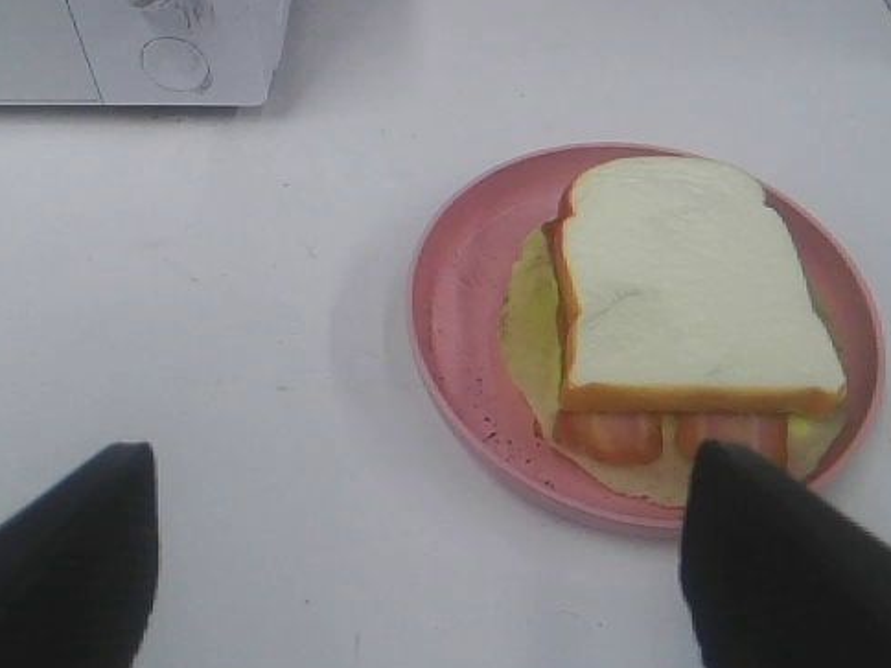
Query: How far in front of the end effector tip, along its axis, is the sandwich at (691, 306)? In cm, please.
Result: 24.9cm
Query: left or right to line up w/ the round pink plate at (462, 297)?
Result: Right
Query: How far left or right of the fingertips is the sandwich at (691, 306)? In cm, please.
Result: 11.6cm to the right
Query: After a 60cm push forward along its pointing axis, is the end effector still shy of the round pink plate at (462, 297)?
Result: No
